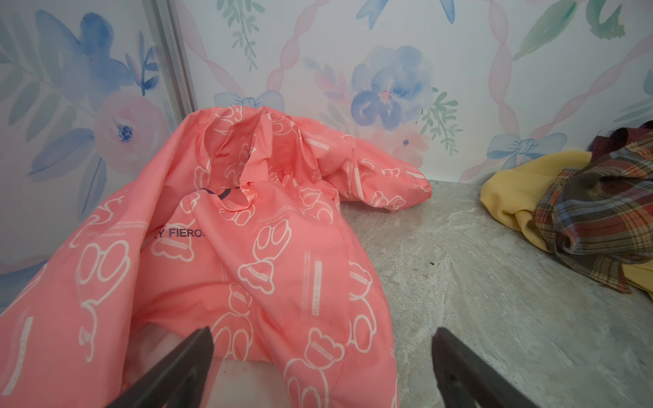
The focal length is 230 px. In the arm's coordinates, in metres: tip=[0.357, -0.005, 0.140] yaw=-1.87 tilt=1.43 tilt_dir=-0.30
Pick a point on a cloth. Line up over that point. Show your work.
Cloth: pixel (223, 244)
Spot straight below the gripper: below the image
Gap right in the image ≈ -0.079 m
Gap up in the image ≈ 0.095 m
Image right, in the arm's axes = (cos(yaw), sin(yaw)) = (cos(-1.87), sin(-1.87)) = (-0.295, -0.956)
Image up, in the arm's axes = (-sin(yaw), cos(yaw)) = (0.956, -0.295)
Move = gap right · image right + gap up · image up = -0.079 · (-0.295, -0.956) + 0.095 · (0.956, -0.295) = (0.114, 0.047) m
Goal = tip + move = (0.357, -0.005) + (0.114, 0.047) = (0.471, 0.042) m
Distance to move = √(0.114² + 0.047²) = 0.123 m
Lined up before the move (within 0.02 m)? 0.123 ≥ 0.02, so no
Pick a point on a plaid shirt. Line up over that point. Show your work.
Plaid shirt: pixel (581, 194)
Spot straight below the gripper: below the image
Gap right in the image ≈ 0.344 m
Gap up in the image ≈ 0.204 m
Image right, in the arm's axes = (cos(yaw), sin(yaw)) = (cos(-1.87), sin(-1.87)) = (-0.295, -0.956)
Image up, in the arm's axes = (-sin(yaw), cos(yaw)) = (0.956, -0.295)
Move = gap right · image right + gap up · image up = 0.344 · (-0.295, -0.956) + 0.204 · (0.956, -0.295) = (0.094, -0.389) m
Goal = tip + move = (0.357, -0.005) + (0.094, -0.389) = (0.451, -0.394) m
Distance to move = √(0.094² + (-0.389)²) = 0.400 m
Lined up before the move (within 0.02 m)? 0.400 ≥ 0.02, so no
